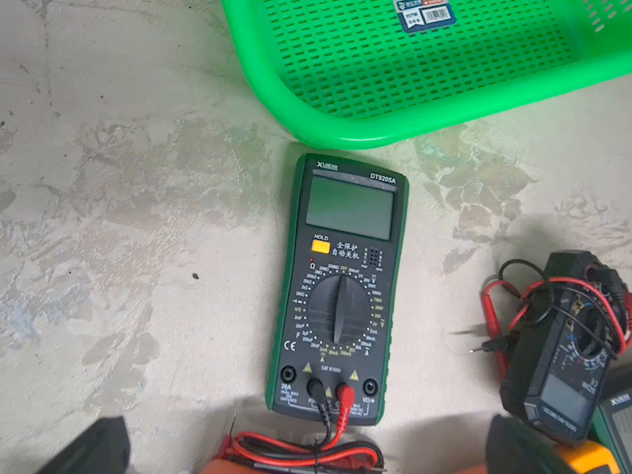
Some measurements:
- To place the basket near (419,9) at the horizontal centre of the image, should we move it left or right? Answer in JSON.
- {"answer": "left"}
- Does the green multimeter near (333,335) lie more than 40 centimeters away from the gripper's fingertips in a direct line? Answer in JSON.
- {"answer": false}
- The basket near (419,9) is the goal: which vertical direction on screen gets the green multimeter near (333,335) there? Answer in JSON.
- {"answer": "up"}
